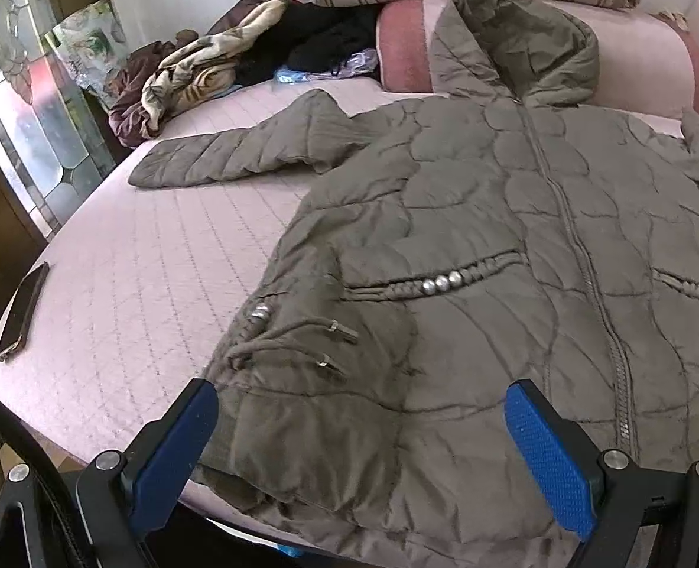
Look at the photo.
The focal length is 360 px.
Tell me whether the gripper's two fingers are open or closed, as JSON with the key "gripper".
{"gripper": "open"}
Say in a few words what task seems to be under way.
Folding or arranging a garment
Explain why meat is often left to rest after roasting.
Resting lets the juices settle back through the meat, so less is lost when it is carved.
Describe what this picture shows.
A quilted olive-grey hooded jacket is spread out on a pink padded surface, with two blue-padded gripper fingers in the foreground, a phone at the left and a pile of clothes and fabric behind.
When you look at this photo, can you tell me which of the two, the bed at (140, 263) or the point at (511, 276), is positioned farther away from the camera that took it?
the bed at (140, 263)
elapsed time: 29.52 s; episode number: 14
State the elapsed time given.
The elapsed time is 29.52 s.
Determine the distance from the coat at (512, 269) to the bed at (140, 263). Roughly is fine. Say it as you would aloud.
three hundred eighty-one millimetres
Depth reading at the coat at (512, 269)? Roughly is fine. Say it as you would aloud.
two hundred thirty-four millimetres
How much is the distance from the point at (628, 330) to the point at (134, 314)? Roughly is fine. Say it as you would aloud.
four hundred fourteen millimetres
